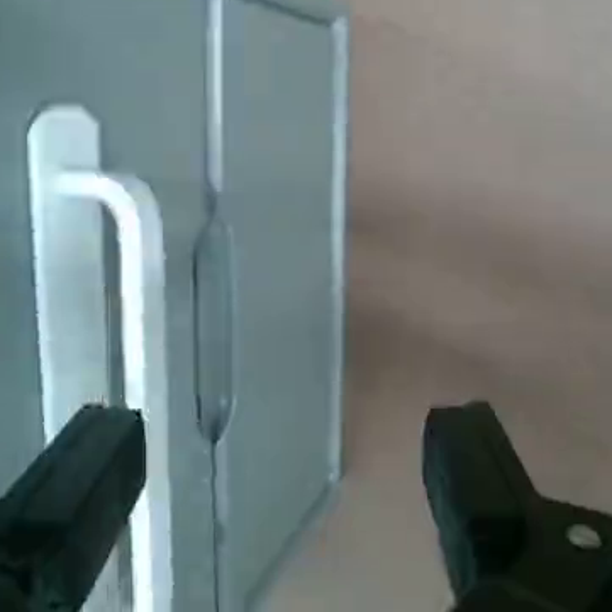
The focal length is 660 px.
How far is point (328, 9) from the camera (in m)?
0.40
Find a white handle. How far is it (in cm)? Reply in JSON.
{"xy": [66, 178], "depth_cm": 20.4}
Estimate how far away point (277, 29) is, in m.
0.34
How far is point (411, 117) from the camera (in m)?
0.43
